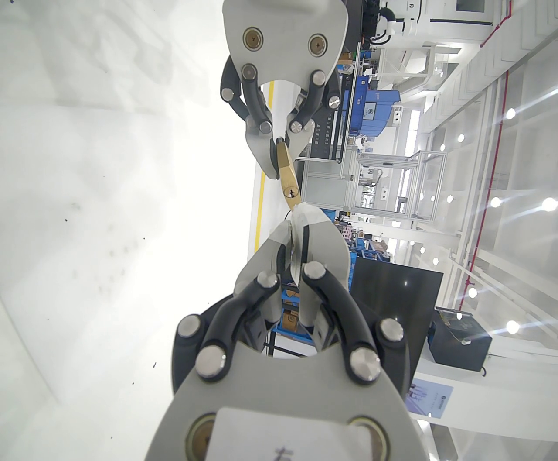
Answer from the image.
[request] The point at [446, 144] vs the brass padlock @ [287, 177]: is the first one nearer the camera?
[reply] no
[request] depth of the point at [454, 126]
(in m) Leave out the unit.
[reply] 5.073
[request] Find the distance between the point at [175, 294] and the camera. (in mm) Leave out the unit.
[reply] 340
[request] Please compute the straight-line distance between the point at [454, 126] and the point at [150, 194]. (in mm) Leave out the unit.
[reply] 6967
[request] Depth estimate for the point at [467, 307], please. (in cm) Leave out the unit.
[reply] 423.5
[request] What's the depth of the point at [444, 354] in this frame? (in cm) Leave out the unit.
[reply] 238.4
